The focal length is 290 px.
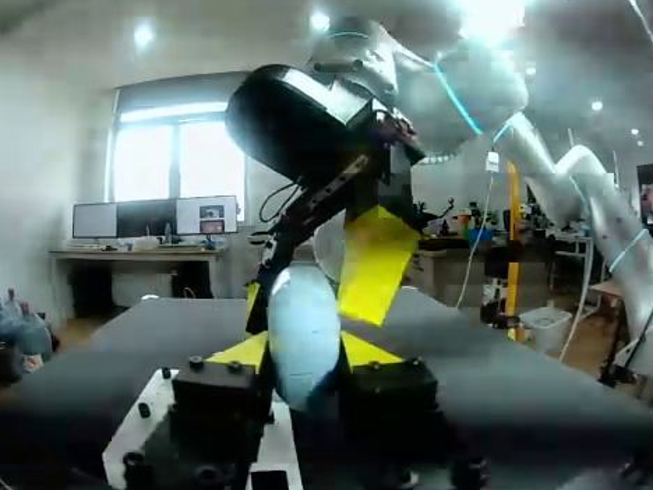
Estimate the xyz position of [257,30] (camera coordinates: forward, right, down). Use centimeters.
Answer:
(193.5, -55.1, -180.2)

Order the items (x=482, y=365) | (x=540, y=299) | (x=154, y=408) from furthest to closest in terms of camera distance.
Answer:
(x=540, y=299) > (x=482, y=365) > (x=154, y=408)

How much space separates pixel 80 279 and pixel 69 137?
4.784 feet

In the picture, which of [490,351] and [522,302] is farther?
[522,302]

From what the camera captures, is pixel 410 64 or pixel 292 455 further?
pixel 410 64

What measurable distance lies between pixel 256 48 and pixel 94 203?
84.44 inches

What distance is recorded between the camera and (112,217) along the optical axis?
2.180 meters

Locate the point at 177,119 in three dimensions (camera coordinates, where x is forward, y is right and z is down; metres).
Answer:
(2.625, -1.569, -1.325)

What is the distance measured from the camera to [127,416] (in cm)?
19.4

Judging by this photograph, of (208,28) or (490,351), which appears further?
(208,28)

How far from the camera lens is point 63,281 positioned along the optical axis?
194.2 centimetres

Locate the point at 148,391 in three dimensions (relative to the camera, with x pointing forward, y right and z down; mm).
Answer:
(246, -187, 163)

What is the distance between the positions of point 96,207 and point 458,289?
304.8cm

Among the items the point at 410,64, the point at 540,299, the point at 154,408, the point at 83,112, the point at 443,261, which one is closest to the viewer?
the point at 154,408

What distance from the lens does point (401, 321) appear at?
507 millimetres

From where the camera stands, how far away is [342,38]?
232 mm

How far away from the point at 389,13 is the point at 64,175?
335.4 centimetres

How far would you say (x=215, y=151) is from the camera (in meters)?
2.747

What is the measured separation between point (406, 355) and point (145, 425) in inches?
12.66

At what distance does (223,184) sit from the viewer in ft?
9.124

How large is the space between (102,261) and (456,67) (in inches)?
124.86

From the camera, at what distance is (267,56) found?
235.8cm

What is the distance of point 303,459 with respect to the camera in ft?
0.604
